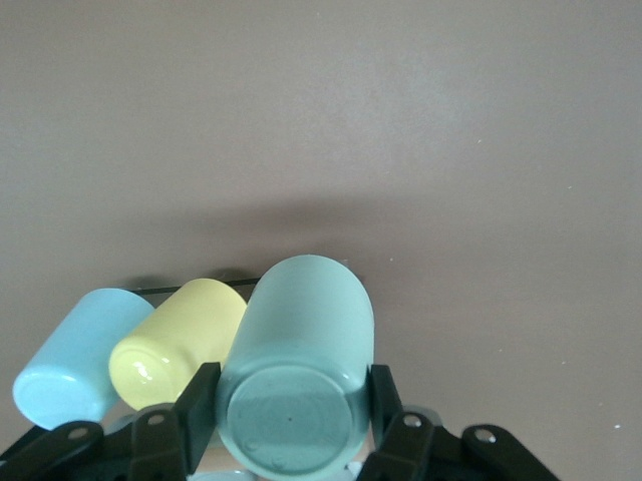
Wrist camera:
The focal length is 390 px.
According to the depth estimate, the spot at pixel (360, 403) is 0.134 m from the camera.
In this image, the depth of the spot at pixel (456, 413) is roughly 0.416 m.
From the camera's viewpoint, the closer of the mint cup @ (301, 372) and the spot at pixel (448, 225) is the mint cup @ (301, 372).
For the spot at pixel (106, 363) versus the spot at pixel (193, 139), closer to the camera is the spot at pixel (106, 363).
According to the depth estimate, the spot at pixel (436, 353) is 0.401 m from the camera.
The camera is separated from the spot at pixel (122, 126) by 0.359 m.
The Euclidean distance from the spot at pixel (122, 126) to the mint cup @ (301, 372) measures 0.328 m.
